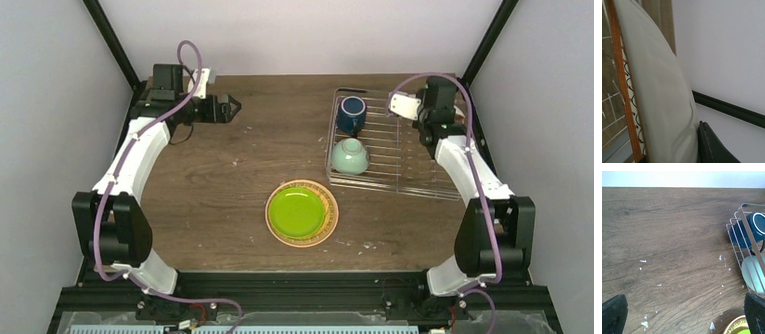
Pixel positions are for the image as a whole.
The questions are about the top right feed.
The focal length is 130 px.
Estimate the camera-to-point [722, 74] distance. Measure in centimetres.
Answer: approx. 42.1 centimetres
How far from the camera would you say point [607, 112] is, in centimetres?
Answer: approx. 29.2 centimetres
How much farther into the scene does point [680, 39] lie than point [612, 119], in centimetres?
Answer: approx. 12.4 centimetres
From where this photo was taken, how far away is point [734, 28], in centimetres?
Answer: approx. 32.8 centimetres
